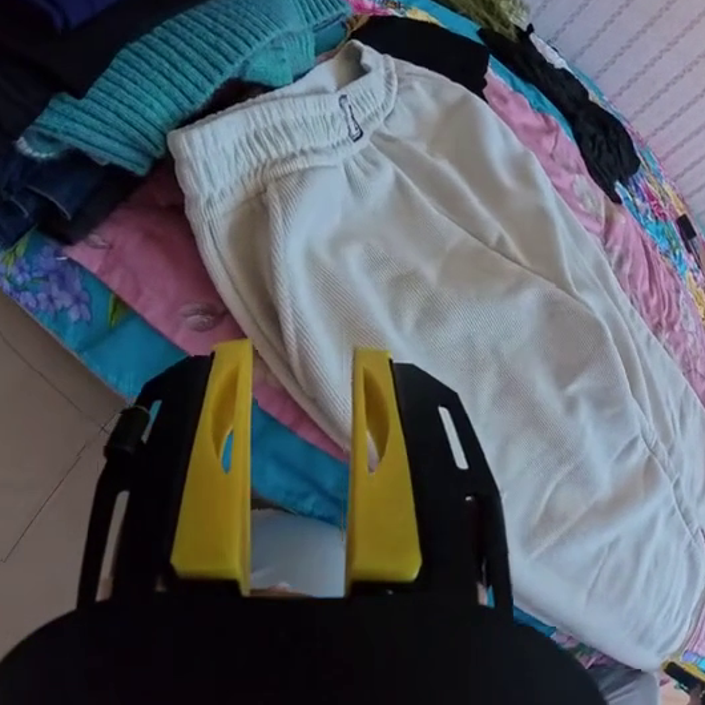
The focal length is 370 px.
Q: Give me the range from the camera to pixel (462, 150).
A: approximately 38.4 cm
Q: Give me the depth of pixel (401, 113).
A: approximately 37.9 cm
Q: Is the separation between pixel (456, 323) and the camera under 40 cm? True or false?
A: true
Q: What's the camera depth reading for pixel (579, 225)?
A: approximately 50.5 cm
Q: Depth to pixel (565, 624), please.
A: approximately 34.2 cm
